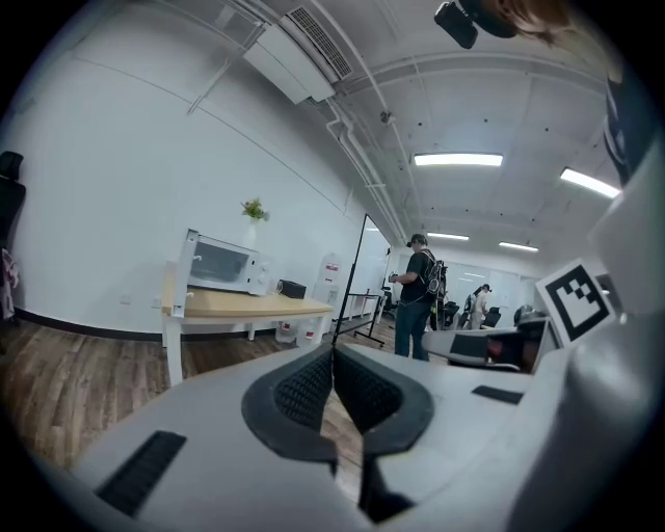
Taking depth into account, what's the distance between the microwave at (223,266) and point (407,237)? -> Roughly 586 centimetres
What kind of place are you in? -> An indoor office or lab space.
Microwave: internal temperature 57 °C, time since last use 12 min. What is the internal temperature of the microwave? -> The microwave's internal temperature is 57 °C.
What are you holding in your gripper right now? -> I'm not holding anything; my gripper is empty.
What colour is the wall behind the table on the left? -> The wall is white.
